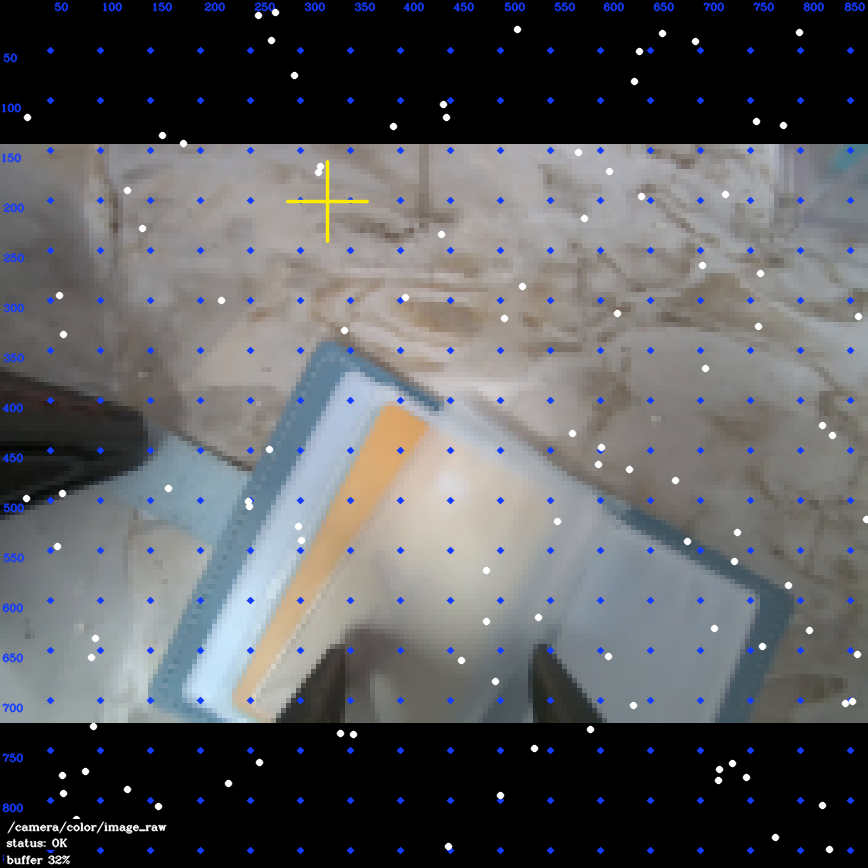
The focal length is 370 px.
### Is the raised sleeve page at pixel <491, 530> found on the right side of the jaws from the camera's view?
Yep.

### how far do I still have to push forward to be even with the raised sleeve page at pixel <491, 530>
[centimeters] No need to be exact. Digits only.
2

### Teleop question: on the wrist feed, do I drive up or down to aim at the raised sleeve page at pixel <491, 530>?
up

